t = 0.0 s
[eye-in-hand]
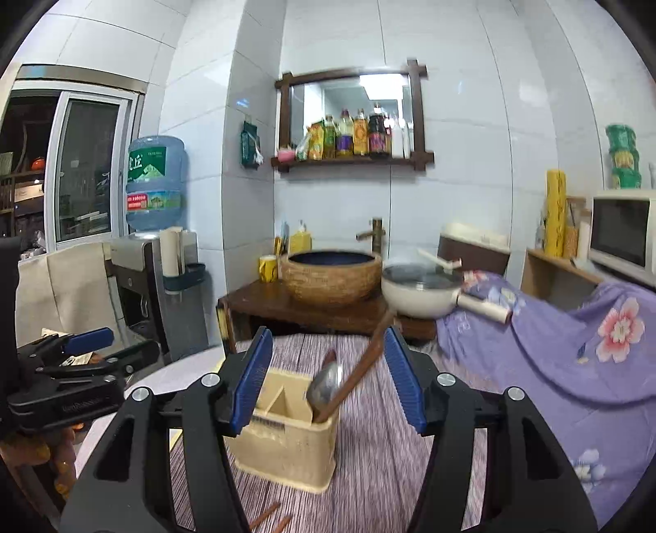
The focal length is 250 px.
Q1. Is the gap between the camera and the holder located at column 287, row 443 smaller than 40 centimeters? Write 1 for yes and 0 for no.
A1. 1

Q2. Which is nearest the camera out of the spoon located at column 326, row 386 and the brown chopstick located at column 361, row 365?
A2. the brown chopstick

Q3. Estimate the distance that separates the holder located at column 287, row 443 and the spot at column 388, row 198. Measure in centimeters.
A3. ~106.6 centimeters

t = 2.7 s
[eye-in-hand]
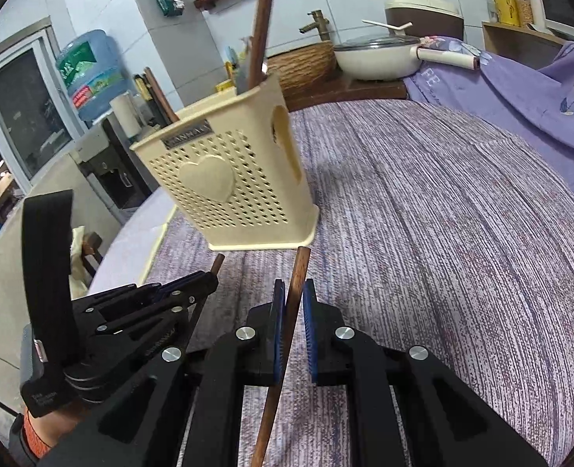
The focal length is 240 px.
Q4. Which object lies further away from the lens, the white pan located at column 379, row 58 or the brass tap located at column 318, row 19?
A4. the brass tap

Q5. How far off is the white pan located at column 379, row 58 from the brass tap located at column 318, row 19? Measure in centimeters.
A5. ~44.1 centimeters

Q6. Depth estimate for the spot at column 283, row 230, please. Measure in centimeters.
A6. ~23.2 centimeters

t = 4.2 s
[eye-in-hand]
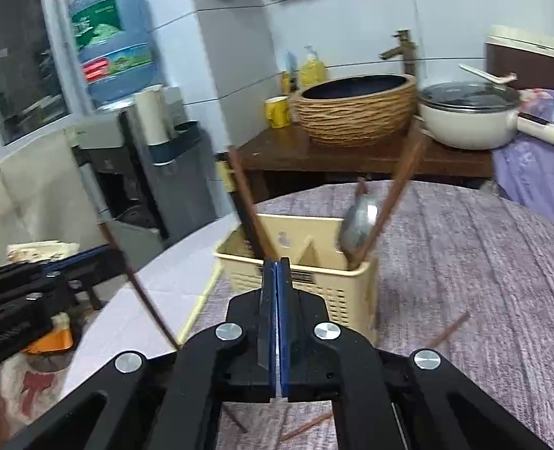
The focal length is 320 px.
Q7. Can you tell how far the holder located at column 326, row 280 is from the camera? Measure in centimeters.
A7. ~25.1 centimeters

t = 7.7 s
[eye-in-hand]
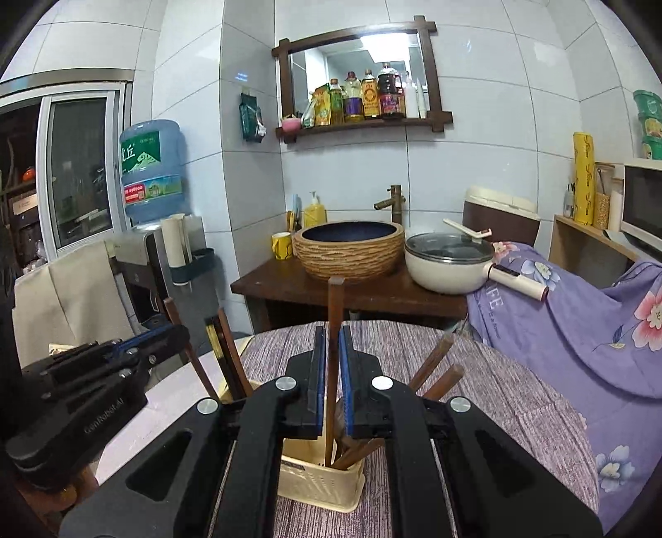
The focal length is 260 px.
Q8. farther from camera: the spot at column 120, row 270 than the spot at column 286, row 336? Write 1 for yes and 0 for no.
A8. 1

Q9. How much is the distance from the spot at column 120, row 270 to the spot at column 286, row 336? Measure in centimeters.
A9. ~86.7 centimeters

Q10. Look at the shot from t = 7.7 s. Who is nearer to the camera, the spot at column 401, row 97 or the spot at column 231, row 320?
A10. the spot at column 401, row 97

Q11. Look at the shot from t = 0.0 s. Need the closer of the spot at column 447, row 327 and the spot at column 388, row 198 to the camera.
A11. the spot at column 447, row 327

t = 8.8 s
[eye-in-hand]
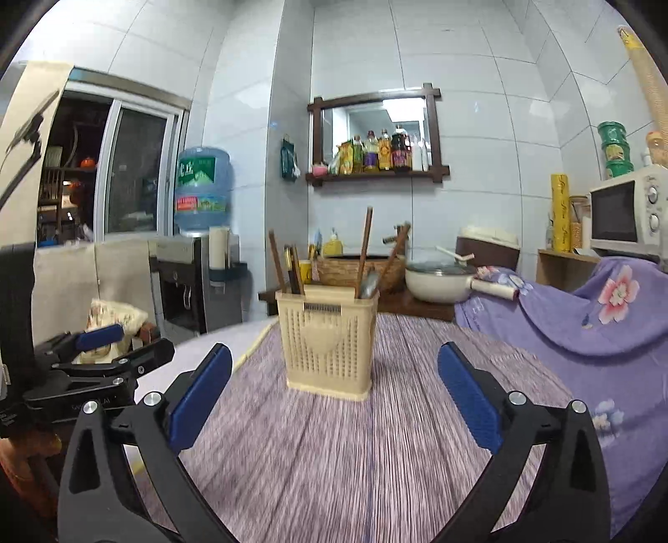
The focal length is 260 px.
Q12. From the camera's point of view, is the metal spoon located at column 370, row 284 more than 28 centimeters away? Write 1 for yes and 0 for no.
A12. 1

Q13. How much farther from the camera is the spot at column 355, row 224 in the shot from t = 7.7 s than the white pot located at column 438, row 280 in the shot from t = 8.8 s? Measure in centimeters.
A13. 21.2 centimeters

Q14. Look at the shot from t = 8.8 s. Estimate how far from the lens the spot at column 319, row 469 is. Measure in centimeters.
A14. ~21.3 centimeters

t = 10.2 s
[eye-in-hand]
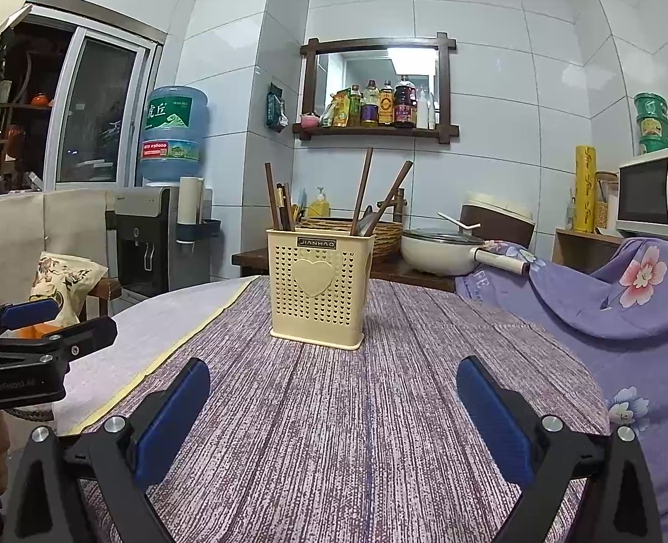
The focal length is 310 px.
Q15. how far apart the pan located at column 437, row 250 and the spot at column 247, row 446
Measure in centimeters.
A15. ~80.1 centimeters

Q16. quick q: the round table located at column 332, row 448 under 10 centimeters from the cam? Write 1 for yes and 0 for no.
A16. 0

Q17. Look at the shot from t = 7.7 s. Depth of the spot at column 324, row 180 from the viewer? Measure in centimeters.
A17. ~111.3 centimeters

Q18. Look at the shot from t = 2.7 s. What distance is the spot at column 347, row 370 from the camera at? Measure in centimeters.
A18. ~6.4 centimeters

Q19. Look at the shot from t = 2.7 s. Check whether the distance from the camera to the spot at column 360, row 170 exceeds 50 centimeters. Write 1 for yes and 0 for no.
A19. 0

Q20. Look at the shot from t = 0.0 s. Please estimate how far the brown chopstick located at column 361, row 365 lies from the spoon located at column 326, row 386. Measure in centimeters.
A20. ~6.3 centimeters

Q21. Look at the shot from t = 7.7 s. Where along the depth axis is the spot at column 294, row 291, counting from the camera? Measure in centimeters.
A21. ~79.2 centimeters

